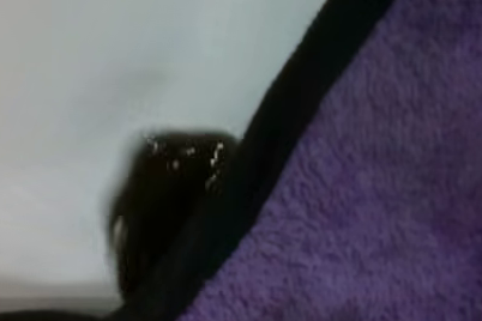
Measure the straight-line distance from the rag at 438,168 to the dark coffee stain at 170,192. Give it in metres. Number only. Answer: 0.050
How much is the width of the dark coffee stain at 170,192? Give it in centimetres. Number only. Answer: 1.4
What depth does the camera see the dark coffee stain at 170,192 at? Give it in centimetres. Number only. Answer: 13.5
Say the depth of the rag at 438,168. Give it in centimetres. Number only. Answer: 13.5
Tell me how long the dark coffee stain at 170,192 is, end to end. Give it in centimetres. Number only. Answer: 3.2
